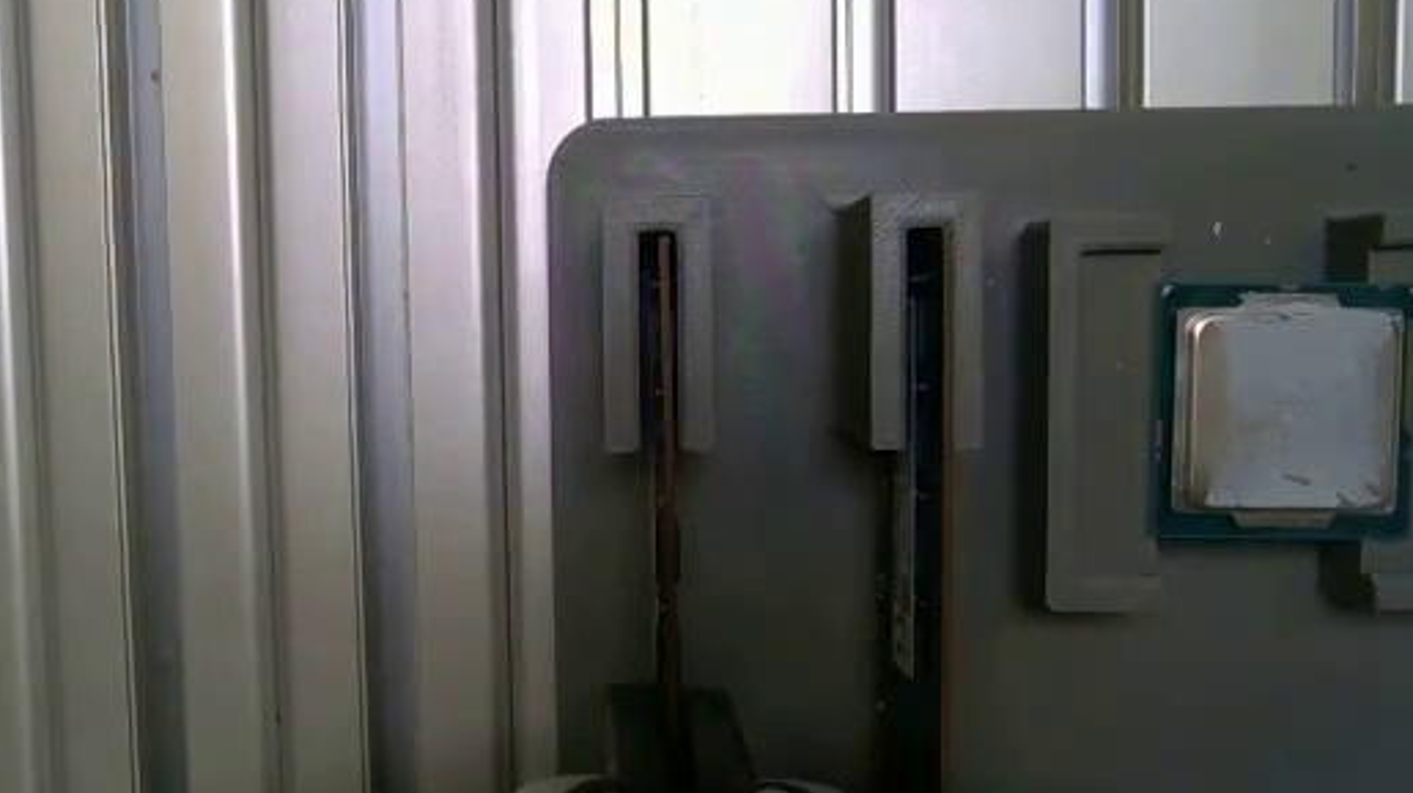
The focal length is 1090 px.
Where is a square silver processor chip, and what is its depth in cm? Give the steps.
Location: (1288, 377)
Opposite edges: (1283, 526), (1291, 295)
Size in pixels = sqrt((1291 - 1283)^2 + (526 - 295)^2) = 231 px
True size ≈ 3.3 cm
Depth = focal length * true size / size in pixels = 1090 * 3.3 / 231 = 15.6 cm
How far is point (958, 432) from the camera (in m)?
0.148
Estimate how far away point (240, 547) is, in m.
0.178
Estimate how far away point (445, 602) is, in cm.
17.7
